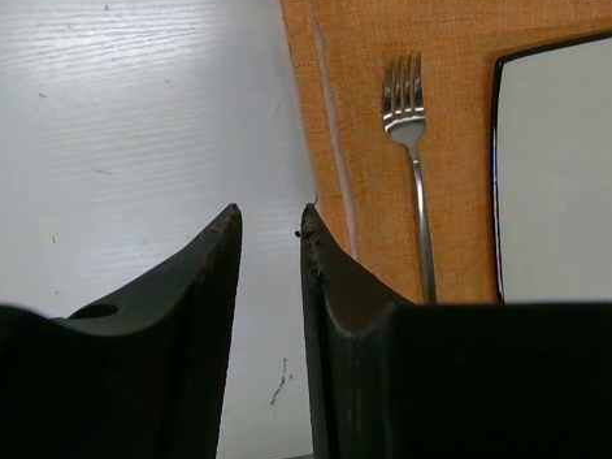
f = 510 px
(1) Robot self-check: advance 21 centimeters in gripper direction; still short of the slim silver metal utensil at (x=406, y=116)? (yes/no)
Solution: No.
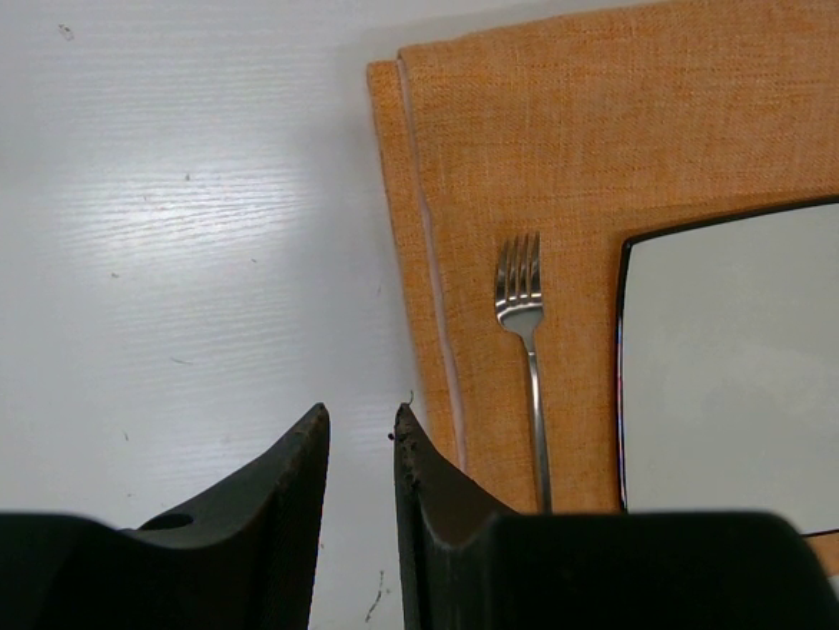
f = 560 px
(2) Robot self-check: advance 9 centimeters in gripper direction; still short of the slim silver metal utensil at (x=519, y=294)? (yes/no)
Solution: Yes.
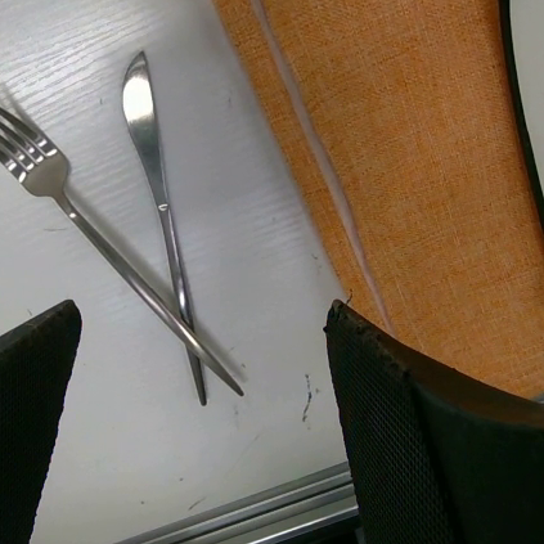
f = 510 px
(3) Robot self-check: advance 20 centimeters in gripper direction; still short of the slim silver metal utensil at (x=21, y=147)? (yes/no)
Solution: No.
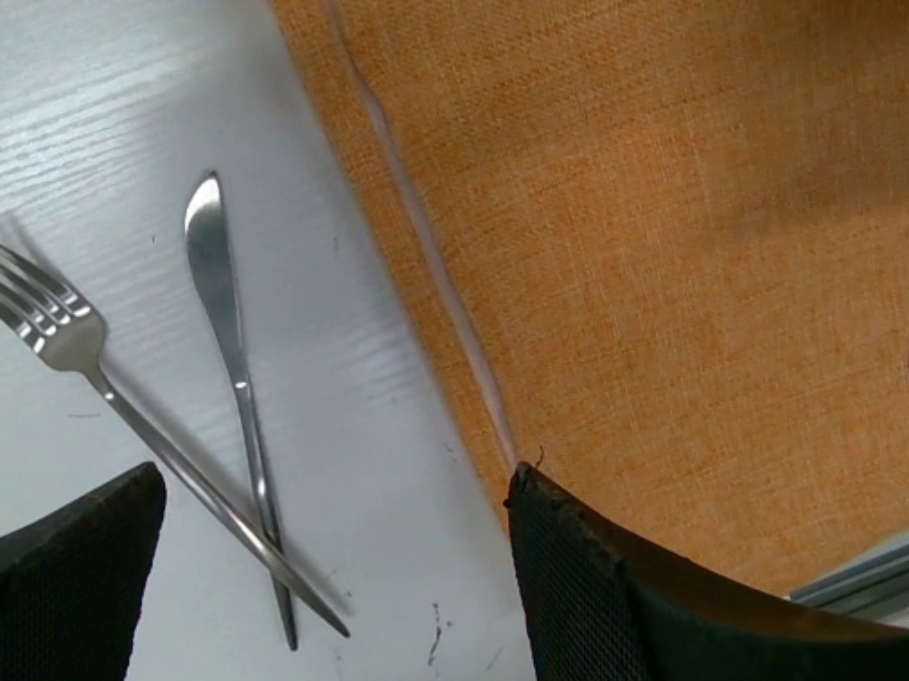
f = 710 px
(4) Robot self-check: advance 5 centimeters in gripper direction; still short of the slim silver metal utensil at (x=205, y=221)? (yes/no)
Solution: Yes.
